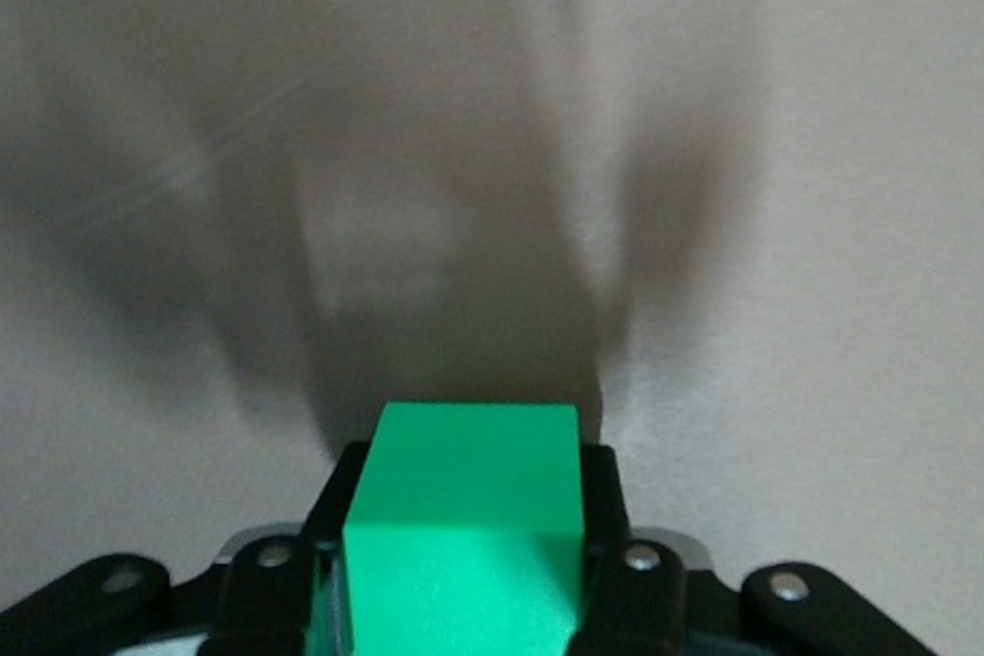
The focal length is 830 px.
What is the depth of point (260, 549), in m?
0.12
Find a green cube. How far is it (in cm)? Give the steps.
Location: (466, 582)
Opposite edges: (346, 557), (582, 557)
Size in the image = 582 − 346 = 236 px
Physical size ≈ 3.3 cm
Depth = focal length × physical size ÷ size in the image = 830 × 3.3 ÷ 236 = 11.6 cm
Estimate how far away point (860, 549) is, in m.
0.17
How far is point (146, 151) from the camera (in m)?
0.14
